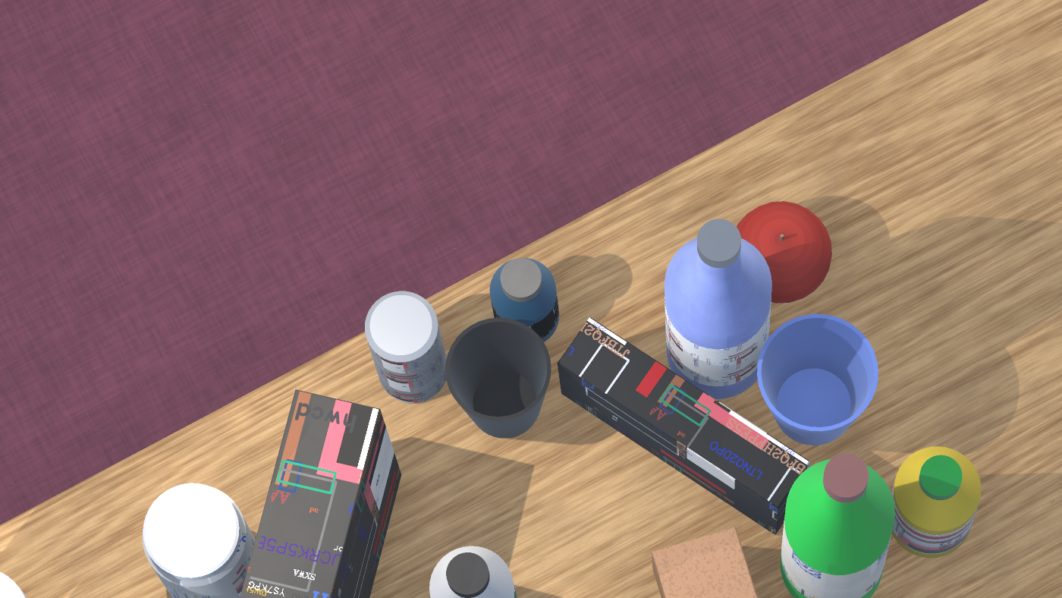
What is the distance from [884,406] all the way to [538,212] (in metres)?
0.83

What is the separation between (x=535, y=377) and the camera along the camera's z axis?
9.784 ft

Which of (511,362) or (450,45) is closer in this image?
(511,362)

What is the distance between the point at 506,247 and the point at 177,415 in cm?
34.4

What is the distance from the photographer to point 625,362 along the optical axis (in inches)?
114.87

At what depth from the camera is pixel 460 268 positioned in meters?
3.76

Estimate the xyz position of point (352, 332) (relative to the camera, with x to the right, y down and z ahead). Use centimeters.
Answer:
(-16.7, 3.1, 374.7)

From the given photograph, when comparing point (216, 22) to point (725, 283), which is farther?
point (216, 22)

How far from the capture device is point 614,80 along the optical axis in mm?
3801

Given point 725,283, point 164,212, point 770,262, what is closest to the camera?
point 725,283

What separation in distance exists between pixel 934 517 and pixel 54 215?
1.21 metres

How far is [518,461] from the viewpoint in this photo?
118.10 inches

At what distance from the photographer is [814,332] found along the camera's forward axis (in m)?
2.94

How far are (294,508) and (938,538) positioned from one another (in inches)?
18.66

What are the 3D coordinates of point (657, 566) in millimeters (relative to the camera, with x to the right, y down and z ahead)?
(91, 194, 2907)

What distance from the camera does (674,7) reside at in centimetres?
381.8

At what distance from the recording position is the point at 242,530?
2.87m
